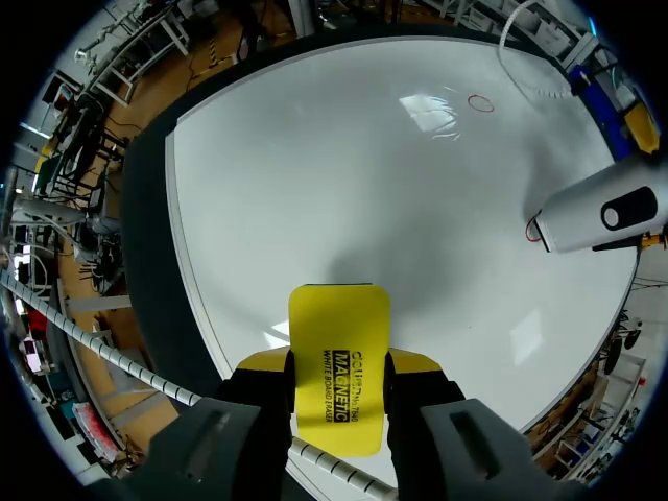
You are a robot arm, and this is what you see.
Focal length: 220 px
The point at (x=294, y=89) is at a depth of 191 mm.
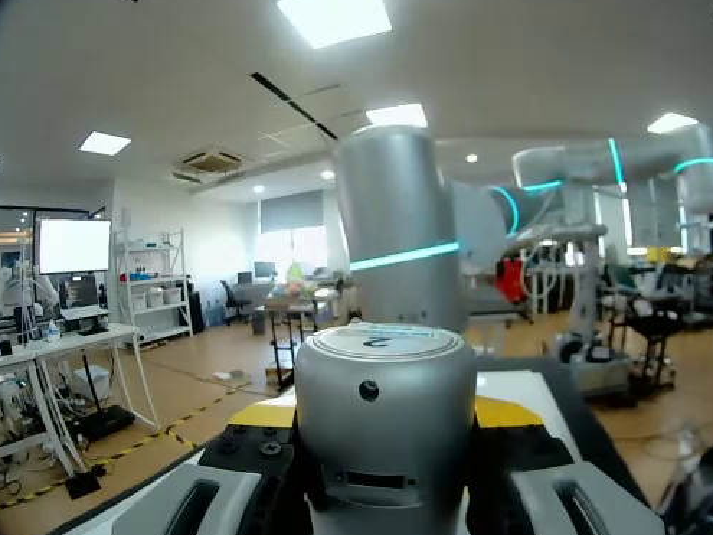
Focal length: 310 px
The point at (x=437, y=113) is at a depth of 2980 mm.
